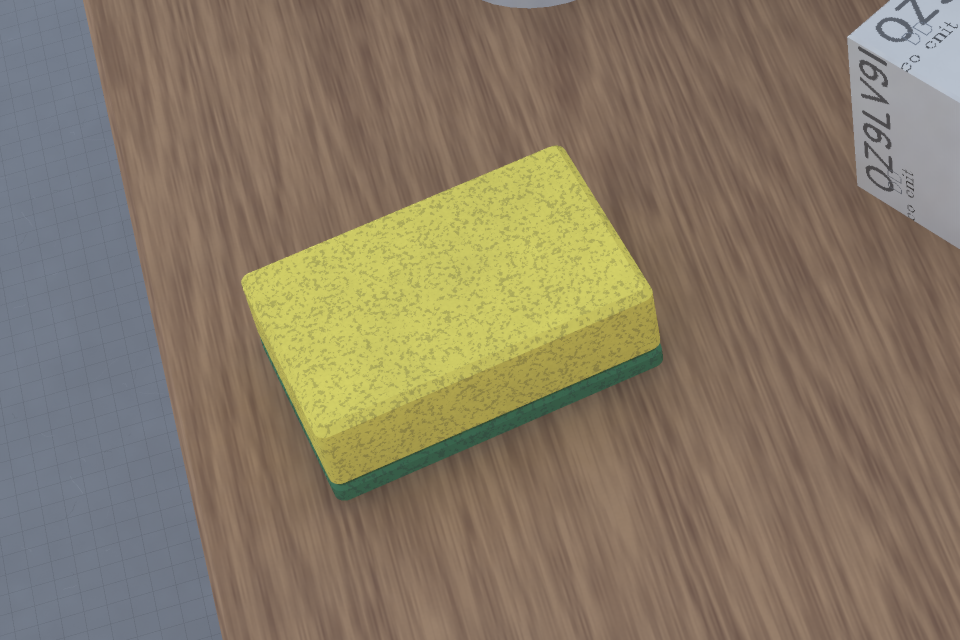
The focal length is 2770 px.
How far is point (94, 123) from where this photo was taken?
1.67 metres

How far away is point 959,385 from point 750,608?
7.8 centimetres

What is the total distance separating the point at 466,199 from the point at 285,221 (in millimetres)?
64

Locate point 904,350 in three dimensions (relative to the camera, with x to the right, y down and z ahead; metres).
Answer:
(0.102, 0.007, 0.666)

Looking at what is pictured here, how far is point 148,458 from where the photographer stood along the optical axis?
1505 mm

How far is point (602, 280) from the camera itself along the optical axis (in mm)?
656

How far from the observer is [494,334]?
651 mm

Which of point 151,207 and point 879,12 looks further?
point 151,207

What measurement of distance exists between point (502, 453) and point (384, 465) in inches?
1.14

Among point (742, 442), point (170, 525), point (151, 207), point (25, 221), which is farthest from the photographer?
point (25, 221)

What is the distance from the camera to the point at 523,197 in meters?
0.68

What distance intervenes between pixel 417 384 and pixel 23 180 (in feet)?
3.42

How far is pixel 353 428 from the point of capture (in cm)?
64.3

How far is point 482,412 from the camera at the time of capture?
658 millimetres

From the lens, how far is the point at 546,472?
25.96 inches

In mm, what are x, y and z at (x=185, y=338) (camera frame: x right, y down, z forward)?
(-75, 5, 702)

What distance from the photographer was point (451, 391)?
64.8cm

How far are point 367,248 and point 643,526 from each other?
9.7 centimetres

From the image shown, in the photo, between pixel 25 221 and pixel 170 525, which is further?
pixel 25 221

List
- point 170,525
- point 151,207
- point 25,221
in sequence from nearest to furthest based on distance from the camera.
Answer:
1. point 151,207
2. point 170,525
3. point 25,221

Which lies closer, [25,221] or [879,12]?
[879,12]

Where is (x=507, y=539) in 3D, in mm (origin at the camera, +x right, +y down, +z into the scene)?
(6, 51, 649)

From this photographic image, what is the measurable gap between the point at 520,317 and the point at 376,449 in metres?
0.05
